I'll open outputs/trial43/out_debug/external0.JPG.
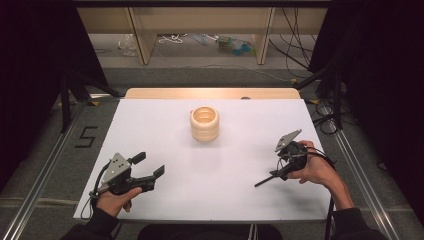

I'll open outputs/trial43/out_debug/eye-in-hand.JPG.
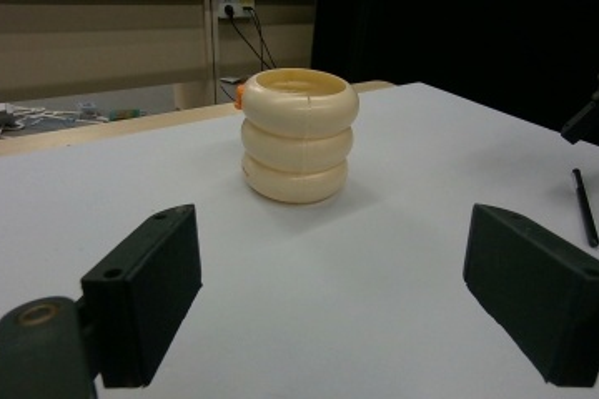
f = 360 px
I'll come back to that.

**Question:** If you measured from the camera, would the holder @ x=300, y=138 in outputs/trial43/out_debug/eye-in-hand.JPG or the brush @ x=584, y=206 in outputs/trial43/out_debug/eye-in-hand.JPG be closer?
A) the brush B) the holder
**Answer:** B

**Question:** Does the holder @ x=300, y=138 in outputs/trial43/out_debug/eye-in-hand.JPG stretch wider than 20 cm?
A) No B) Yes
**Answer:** A

